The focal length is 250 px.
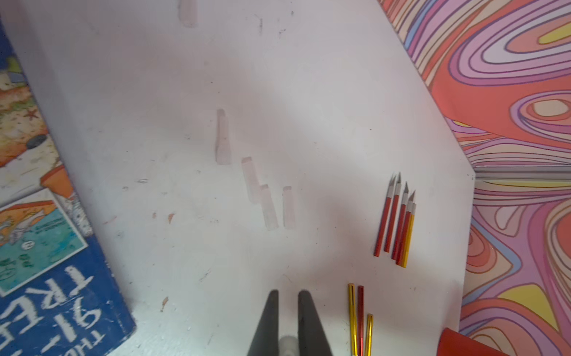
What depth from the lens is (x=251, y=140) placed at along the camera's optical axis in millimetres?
247

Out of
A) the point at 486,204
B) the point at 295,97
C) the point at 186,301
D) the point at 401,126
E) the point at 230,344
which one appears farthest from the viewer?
the point at 486,204

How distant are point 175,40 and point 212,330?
0.237m

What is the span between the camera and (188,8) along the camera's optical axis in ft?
0.672

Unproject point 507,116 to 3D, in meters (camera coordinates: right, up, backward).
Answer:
(0.531, 0.138, -0.577)

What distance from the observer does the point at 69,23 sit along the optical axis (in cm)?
15.7

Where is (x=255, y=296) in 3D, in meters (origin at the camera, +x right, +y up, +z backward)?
(-0.030, -0.112, -0.253)

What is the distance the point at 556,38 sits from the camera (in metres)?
0.402

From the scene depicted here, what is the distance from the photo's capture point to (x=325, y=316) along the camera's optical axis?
12.61 inches

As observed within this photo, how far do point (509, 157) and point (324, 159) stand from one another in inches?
27.97

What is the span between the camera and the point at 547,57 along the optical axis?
43.3 centimetres

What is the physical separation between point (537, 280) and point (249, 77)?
851 millimetres

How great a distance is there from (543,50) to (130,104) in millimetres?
647

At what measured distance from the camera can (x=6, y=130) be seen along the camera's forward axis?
0.125m

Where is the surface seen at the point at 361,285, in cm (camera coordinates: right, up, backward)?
(11.3, -14.8, -36.6)

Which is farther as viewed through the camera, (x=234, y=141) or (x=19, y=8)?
(x=234, y=141)

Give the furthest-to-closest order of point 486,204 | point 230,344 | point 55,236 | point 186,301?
point 486,204 → point 230,344 → point 186,301 → point 55,236

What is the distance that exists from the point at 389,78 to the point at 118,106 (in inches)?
16.01

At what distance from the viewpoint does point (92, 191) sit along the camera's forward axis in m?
0.167

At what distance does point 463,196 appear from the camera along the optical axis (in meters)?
0.688

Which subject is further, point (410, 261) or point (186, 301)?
point (410, 261)

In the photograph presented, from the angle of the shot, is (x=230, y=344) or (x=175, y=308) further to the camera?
(x=230, y=344)

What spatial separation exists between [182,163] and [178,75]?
0.225 ft
